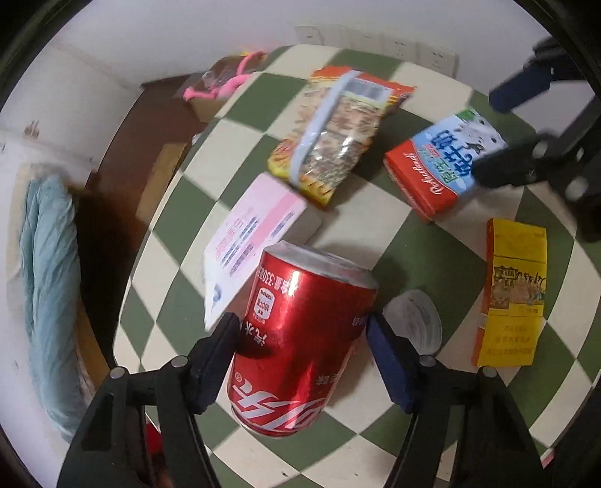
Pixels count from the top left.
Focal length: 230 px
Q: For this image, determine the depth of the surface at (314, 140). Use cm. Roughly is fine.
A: The surface at (314, 140) sits about 13 cm away.
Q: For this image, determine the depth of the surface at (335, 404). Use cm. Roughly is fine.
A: The surface at (335, 404) sits about 14 cm away.
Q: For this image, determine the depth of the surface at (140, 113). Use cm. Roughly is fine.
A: The surface at (140, 113) sits about 127 cm away.
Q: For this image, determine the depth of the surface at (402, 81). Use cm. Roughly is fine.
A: The surface at (402, 81) sits about 15 cm away.
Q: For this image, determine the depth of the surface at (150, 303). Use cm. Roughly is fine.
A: The surface at (150, 303) sits about 22 cm away.
